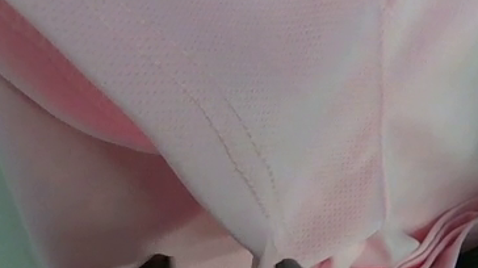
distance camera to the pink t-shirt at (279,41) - 5 inches
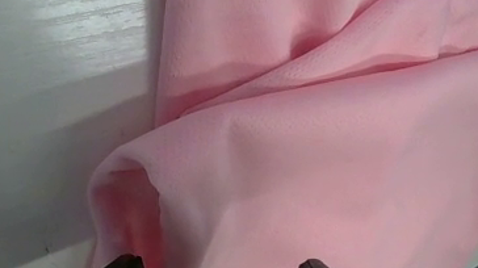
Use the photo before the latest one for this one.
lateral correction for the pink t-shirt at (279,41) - right
